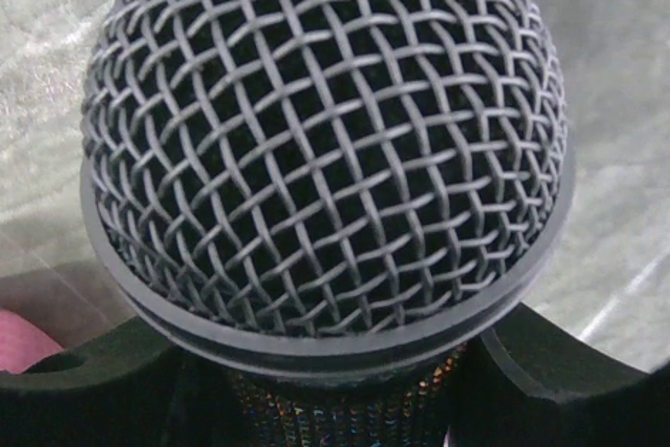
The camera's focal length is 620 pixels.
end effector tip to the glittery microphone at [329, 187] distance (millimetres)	87
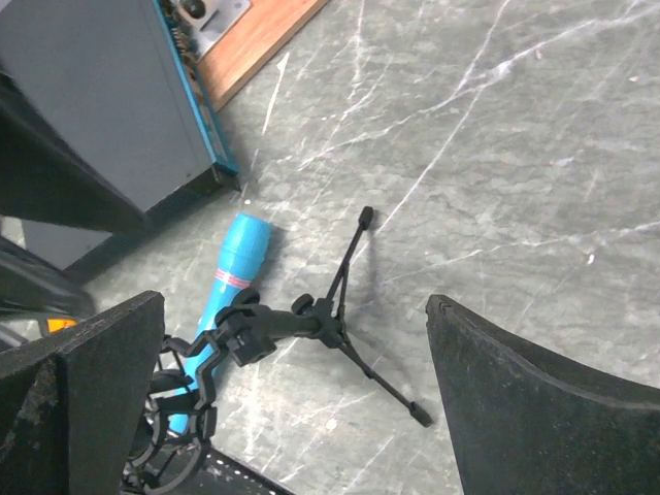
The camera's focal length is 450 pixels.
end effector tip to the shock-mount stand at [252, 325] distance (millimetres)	116
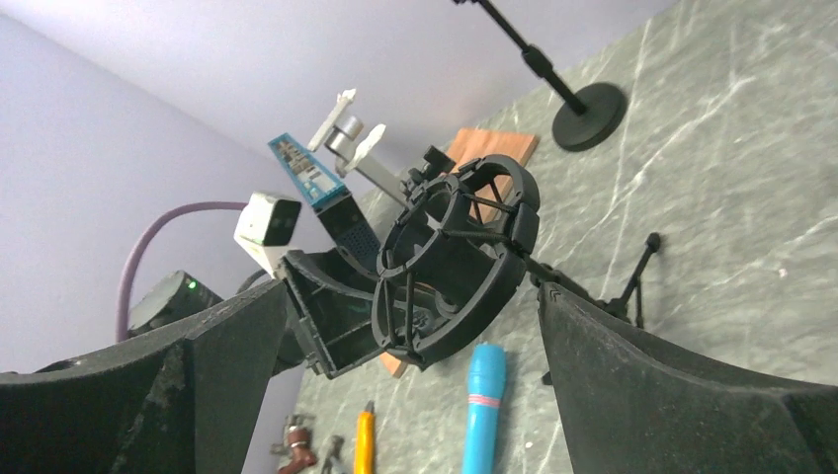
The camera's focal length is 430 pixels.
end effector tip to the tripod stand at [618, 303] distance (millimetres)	356
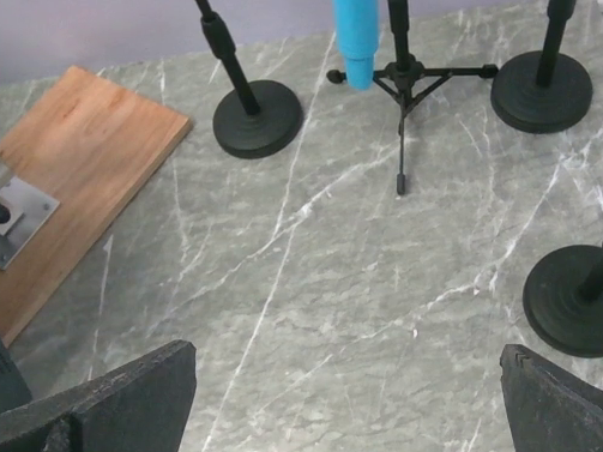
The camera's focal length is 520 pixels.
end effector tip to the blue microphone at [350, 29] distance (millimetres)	305
